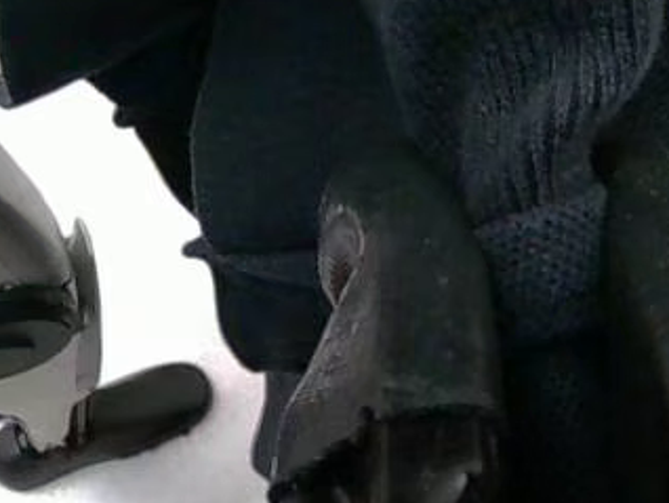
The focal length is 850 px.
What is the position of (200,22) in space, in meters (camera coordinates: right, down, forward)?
(-0.025, -0.044, 0.168)

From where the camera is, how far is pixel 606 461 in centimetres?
6.9

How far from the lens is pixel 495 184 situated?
0.074 meters

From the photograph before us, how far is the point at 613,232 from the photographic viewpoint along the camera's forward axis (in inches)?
2.78

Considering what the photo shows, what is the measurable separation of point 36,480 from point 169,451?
0.107 meters

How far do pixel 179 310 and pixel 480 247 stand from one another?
77.7 cm

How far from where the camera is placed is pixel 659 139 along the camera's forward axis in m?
0.084

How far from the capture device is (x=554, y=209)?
72 millimetres

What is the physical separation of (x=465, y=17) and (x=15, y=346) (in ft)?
1.320

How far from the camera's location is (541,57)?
7.1cm

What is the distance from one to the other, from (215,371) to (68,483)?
0.155 metres

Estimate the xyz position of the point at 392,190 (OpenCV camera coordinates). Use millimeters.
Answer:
(5, -6, 79)

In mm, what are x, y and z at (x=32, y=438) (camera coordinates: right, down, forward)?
(-224, 140, 675)

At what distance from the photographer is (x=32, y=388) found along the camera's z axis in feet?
1.652

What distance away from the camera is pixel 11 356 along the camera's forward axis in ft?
1.445

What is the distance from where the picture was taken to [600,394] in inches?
2.75
